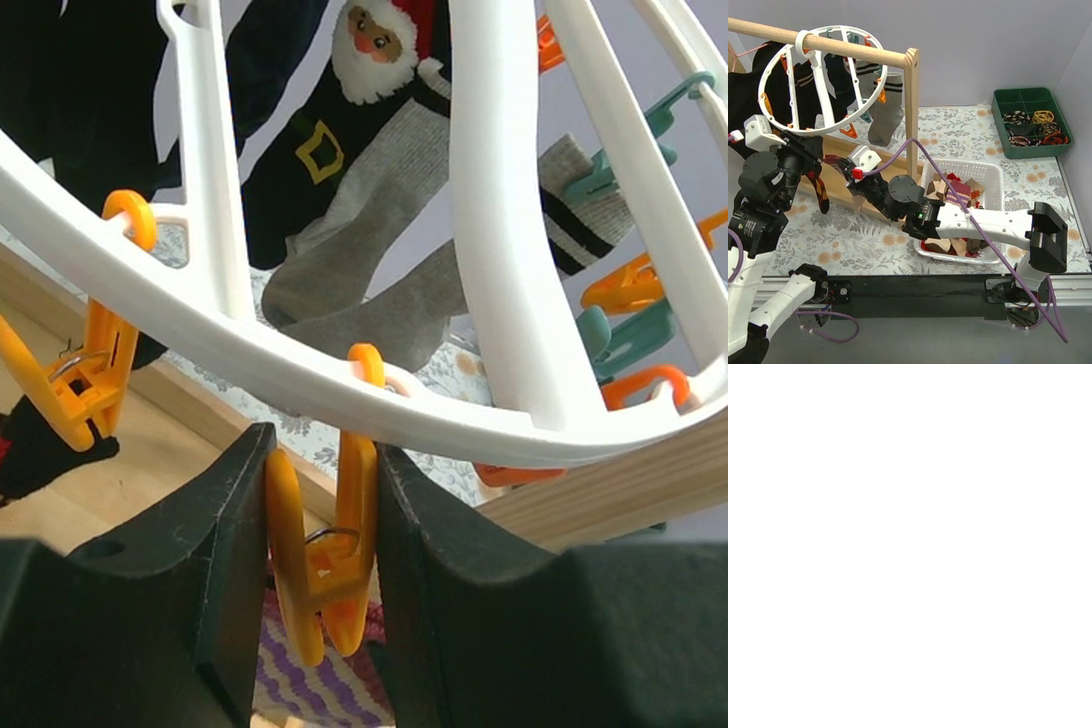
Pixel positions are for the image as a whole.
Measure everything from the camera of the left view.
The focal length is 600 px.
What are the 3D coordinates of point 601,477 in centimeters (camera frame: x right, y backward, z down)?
(12.6, -32.4, 6.0)

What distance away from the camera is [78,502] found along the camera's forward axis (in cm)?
47.4

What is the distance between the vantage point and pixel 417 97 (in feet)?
1.075

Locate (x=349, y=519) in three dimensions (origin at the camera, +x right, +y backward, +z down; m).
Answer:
(-0.003, -0.125, 0.033)

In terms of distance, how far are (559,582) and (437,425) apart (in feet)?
0.270

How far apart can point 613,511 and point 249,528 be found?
259 mm

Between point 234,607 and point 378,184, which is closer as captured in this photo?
point 234,607

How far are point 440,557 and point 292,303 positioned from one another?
1.223ft

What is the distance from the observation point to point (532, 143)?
15.8cm

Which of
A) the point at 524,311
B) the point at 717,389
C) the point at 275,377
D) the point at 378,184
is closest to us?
the point at 275,377

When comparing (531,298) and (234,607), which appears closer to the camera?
(234,607)

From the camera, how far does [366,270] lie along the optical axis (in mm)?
399

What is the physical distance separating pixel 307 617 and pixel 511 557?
0.228 feet

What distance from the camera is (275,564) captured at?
0.124 meters

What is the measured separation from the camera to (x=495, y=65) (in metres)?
0.158

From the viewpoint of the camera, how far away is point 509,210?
0.149 m

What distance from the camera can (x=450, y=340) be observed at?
939 millimetres
